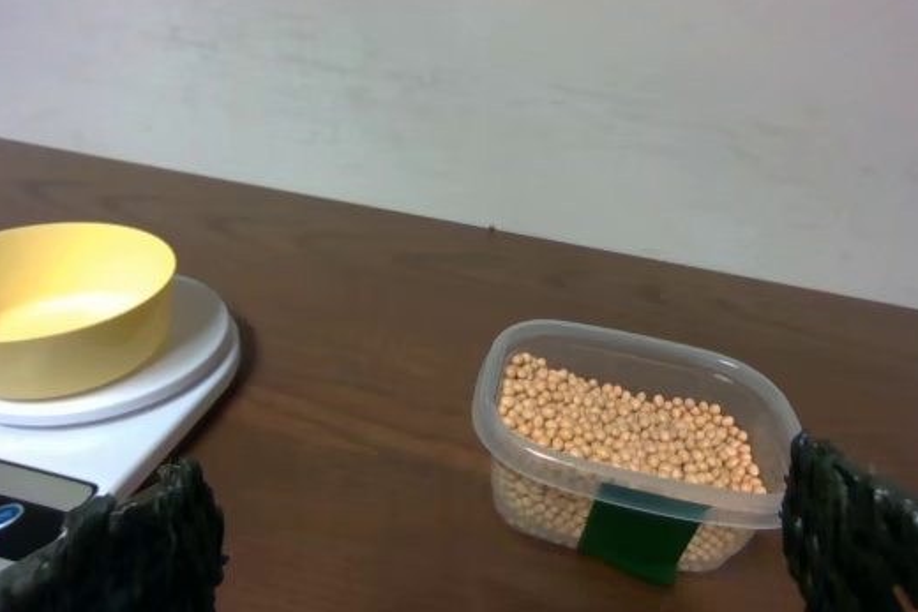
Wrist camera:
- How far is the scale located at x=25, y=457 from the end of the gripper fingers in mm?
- 277 millimetres
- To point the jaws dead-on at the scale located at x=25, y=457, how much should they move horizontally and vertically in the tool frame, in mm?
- left by 216 millimetres, down by 104 millimetres
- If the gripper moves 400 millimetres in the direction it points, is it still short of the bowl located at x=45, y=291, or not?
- nope
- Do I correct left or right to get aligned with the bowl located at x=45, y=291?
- left
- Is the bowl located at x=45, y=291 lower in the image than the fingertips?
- nope
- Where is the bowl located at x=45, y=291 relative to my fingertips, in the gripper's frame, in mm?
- left by 255 millimetres, down by 57 millimetres, forward by 227 millimetres
